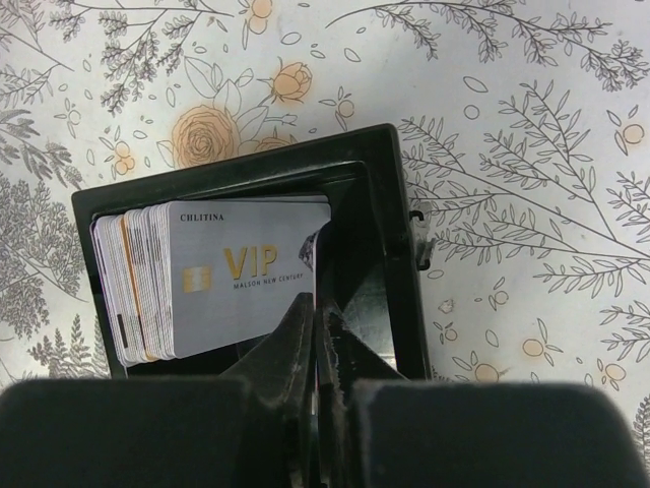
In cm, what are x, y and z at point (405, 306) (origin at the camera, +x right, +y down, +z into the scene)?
(2.4, 1.8, 13.0)

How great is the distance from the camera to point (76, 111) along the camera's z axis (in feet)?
0.81

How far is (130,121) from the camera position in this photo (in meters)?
0.24

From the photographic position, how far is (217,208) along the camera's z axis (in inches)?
6.02

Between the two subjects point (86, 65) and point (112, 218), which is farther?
point (86, 65)

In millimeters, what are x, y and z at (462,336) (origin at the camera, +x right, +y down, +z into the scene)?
(64, 43, 204)

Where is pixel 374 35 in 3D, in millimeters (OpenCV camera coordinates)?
(22, -93, 195)

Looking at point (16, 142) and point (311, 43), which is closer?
point (311, 43)

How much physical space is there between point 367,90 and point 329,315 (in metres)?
0.12

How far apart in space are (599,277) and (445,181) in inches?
2.98

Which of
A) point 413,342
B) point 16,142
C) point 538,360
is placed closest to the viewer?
point 413,342

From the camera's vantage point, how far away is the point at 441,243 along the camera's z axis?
0.20m

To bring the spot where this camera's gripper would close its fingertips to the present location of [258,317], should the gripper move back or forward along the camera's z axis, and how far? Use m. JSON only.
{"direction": "forward", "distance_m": 0.024}

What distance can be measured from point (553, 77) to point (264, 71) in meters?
0.13

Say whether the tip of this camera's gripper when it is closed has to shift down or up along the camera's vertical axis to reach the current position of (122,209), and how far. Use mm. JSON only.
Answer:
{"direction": "up", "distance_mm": 32}

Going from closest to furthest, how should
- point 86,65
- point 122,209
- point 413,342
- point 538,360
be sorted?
1. point 413,342
2. point 122,209
3. point 538,360
4. point 86,65

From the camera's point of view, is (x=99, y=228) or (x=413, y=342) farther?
(x=99, y=228)

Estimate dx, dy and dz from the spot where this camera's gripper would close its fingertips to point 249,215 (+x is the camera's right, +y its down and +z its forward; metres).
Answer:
(-0.024, -0.030, 0.010)

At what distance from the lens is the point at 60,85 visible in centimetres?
24.6

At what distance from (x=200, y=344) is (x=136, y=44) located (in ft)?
0.55

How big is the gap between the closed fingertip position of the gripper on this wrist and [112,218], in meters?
0.08

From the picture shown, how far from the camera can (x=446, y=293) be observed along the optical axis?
8.02 inches

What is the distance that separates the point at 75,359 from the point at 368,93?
0.24 metres

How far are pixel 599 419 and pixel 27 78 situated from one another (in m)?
0.31

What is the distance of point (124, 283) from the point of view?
0.15m

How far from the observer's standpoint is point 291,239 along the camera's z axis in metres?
0.17

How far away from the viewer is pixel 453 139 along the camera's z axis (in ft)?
0.63
